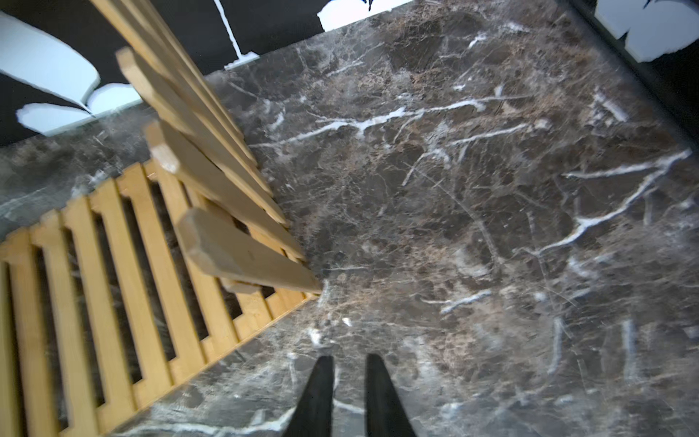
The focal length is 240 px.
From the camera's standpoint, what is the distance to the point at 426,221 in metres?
0.237

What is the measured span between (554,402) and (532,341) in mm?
42

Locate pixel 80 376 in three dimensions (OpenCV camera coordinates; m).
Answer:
(-0.220, 0.117, 0.202)

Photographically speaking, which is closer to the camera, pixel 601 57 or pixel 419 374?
pixel 419 374

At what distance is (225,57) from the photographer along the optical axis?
12.39 inches

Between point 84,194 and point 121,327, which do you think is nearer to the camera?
point 121,327

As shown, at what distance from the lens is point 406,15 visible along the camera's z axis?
0.313 meters

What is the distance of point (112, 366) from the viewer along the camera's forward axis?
20.0 cm

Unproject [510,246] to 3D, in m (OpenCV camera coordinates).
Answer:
(0.151, 0.019, 0.224)

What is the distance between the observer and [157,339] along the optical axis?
0.681ft

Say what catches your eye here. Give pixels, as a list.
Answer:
- shelf rack [245, 257]

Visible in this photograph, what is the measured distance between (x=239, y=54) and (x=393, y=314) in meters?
0.348

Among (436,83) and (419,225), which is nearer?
(419,225)

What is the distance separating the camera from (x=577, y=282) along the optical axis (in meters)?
0.212

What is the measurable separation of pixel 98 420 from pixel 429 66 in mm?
443

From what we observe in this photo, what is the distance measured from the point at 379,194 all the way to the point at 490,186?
10.9 centimetres

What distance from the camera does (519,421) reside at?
188 millimetres

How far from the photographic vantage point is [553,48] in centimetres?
28.1
